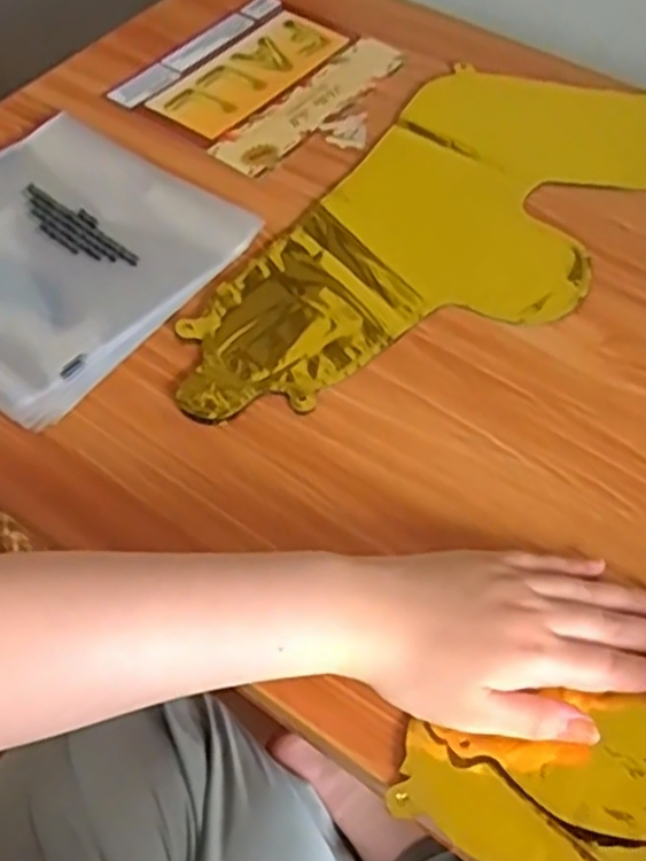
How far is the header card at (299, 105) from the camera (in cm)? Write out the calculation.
Endpoints: (237, 171), (401, 53)
Real span ≈ 15.6 cm
Apparent span = √((401 − 237)² + (171 − 53)²) = 202 px
Focal length ≈ 840 px
Distance = focal length × real span / apparent span = 840 × 15.6 / 202 = 64.9 cm
